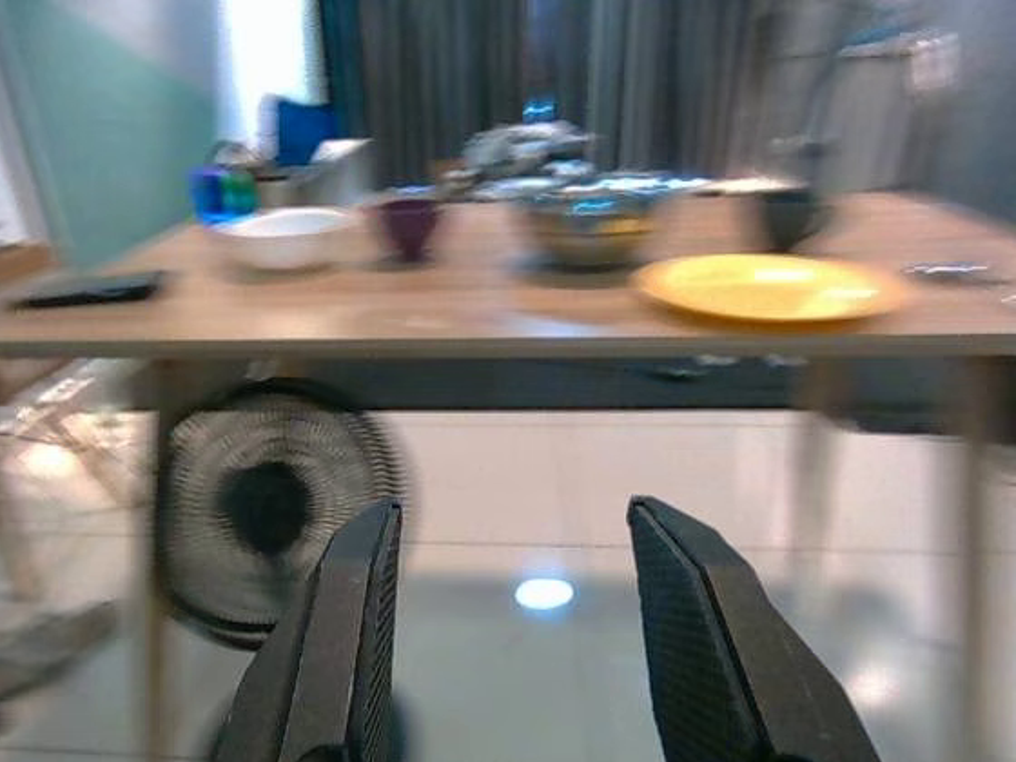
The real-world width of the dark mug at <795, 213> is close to 8.0 cm.
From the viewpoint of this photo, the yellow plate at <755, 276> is 71.6 cm away.
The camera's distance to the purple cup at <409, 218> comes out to 87.6 cm.
